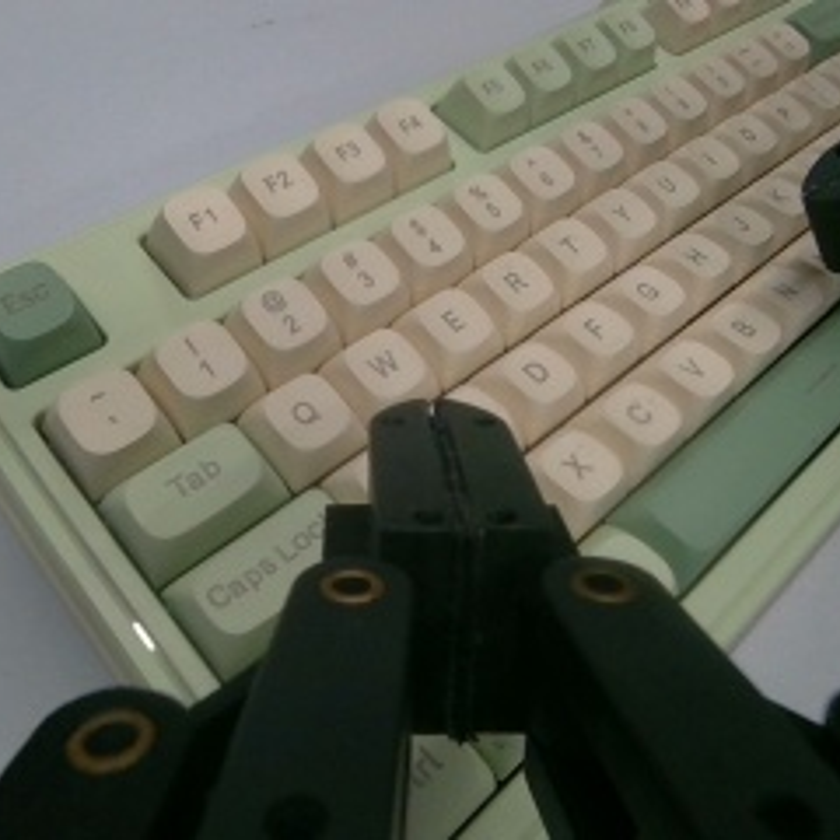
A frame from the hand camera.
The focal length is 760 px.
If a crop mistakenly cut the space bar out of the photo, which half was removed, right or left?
right

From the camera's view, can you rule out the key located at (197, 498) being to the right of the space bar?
yes

